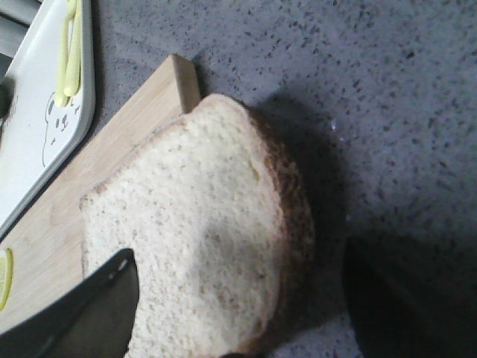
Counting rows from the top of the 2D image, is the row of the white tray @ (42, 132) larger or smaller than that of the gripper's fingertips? smaller
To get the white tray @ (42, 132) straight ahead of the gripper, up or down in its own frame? down
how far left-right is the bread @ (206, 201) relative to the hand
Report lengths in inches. left by 0.6 inches
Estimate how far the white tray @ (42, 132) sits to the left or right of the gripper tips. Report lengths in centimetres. left by 22.1 centimetres
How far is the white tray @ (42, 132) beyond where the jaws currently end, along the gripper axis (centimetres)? roughly 30.0 centimetres
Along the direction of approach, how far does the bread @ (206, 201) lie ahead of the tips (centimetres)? roughly 3.0 centimetres
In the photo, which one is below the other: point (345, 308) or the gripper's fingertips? point (345, 308)
